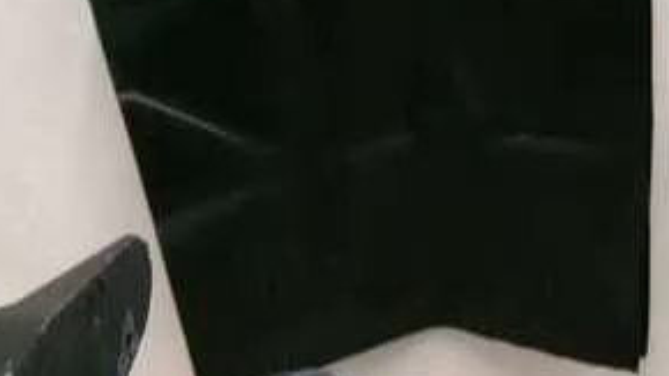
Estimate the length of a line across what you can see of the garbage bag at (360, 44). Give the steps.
True size ≈ 29.5 cm
Edges: (105, 47), (650, 41)
Size in pixels = √((650 − 105)² + (47 − 41)²) = 545 px
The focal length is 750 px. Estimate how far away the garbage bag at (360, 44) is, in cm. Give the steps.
Depth = focal length × true size / size in pixels = 750 × 29.5 / 545 = 40.6 cm
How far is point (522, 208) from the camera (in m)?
0.446
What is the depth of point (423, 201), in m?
0.460
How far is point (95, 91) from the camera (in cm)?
48.0
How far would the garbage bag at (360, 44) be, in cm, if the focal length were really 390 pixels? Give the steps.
Depth = focal length × true size / size in pixels = 390 × 29.5 / 545 = 21.1 cm
